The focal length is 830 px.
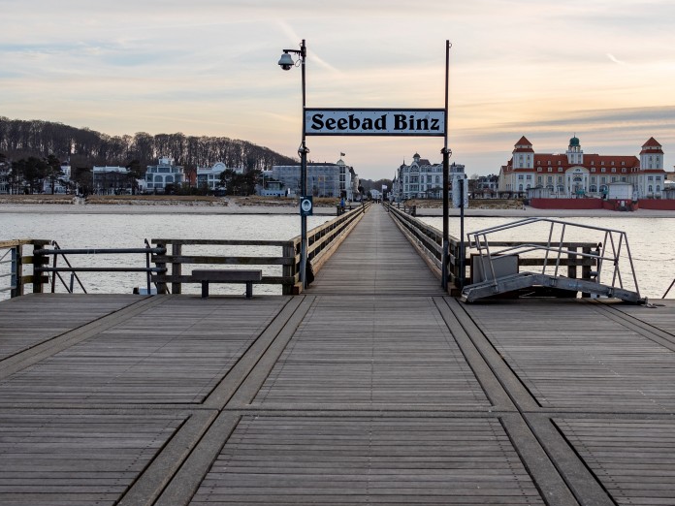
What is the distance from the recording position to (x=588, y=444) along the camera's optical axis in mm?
6213

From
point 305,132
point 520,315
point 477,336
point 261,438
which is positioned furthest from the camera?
point 305,132

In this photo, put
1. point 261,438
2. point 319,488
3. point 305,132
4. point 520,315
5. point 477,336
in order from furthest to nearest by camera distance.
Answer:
point 305,132 → point 520,315 → point 477,336 → point 261,438 → point 319,488

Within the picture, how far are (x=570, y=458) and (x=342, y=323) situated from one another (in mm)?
6422

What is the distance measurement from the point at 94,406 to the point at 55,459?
57.5 inches

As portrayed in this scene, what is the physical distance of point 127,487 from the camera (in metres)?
5.41

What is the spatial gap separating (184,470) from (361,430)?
1504 millimetres

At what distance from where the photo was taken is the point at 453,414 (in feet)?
23.2

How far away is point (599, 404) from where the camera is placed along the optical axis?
7329mm

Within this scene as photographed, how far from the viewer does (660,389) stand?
7.90 meters

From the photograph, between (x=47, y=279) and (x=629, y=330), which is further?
(x=47, y=279)

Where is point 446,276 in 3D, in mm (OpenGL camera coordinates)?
(2145, -464, -16233)

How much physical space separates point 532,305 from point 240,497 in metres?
9.62

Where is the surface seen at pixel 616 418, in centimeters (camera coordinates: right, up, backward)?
(233, -138, -691)

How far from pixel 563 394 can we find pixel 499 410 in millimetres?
907

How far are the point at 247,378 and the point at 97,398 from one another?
1481 mm

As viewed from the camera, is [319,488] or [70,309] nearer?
[319,488]

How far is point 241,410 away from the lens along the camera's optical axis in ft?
23.8

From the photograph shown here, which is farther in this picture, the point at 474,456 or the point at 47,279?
the point at 47,279

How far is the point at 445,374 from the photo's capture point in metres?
8.62

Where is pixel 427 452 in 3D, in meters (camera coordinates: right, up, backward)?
(0.66, -1.44, -6.08)

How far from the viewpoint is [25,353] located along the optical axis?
976 cm

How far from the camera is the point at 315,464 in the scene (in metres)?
5.82
